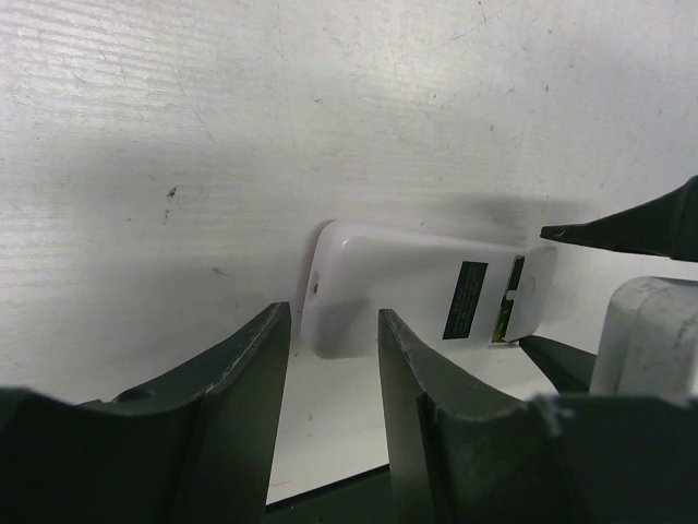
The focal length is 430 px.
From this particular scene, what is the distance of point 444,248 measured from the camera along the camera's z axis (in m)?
0.18

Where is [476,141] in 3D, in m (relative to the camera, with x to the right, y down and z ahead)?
(0.059, -0.058, 0.196)

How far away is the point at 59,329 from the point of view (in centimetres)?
13.6

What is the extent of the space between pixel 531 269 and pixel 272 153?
0.451 ft

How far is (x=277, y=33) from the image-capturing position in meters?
0.14

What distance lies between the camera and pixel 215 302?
0.16 metres

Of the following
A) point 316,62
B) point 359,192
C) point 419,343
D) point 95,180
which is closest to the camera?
point 419,343

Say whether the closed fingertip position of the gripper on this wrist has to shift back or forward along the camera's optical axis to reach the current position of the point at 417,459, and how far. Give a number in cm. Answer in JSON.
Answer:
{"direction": "back", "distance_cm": 8.5}

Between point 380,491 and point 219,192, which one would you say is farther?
point 380,491

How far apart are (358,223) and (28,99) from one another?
0.375ft

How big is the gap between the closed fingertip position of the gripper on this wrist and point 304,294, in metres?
0.03

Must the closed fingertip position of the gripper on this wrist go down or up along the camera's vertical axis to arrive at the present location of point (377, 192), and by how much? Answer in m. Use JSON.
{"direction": "up", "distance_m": 0.048}

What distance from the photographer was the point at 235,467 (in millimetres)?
83

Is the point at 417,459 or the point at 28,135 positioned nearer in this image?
the point at 417,459

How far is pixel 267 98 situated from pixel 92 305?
9.0 cm

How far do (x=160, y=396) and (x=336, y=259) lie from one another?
94mm

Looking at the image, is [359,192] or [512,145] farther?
[512,145]

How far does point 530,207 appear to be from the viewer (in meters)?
0.23

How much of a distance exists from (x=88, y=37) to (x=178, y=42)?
2.4cm

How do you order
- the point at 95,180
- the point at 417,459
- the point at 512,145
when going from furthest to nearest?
the point at 512,145, the point at 95,180, the point at 417,459

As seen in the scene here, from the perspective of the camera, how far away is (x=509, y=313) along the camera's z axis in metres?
0.21

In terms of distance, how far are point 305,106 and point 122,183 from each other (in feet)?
0.22

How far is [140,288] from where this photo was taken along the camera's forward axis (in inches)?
5.68

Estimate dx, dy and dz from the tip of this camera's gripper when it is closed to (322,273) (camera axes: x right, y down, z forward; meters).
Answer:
(-0.004, -0.015, 0.013)

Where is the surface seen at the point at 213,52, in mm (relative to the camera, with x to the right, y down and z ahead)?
(-43, -68, 136)

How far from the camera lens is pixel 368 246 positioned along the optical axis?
0.16m

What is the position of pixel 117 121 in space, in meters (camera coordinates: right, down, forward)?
(-0.069, -0.044, 0.128)
